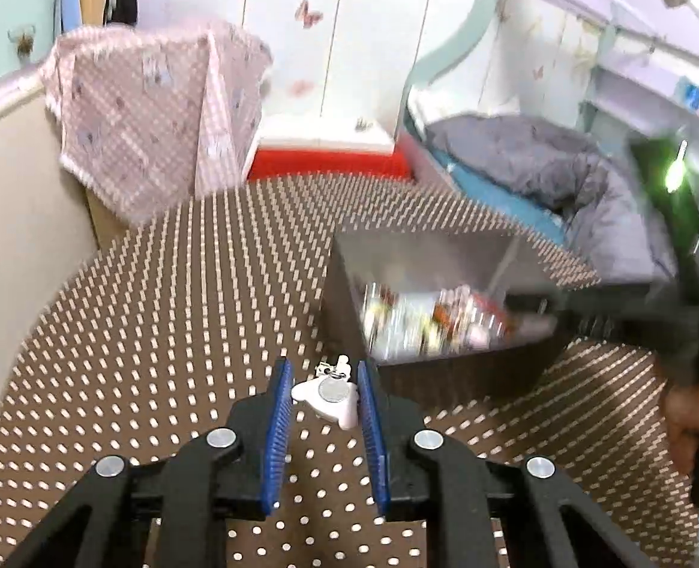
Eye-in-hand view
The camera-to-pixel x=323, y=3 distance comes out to 1223 millimeters.
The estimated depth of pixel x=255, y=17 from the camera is 1207 millimeters.
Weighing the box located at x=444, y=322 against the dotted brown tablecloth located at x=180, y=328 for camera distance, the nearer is the dotted brown tablecloth.
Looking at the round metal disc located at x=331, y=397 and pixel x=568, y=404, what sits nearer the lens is the round metal disc located at x=331, y=397.
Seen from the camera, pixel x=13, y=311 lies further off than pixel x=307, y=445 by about 388 millimeters.
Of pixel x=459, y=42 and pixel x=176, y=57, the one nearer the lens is pixel x=176, y=57.
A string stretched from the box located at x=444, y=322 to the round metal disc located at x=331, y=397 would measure 155 millimeters.
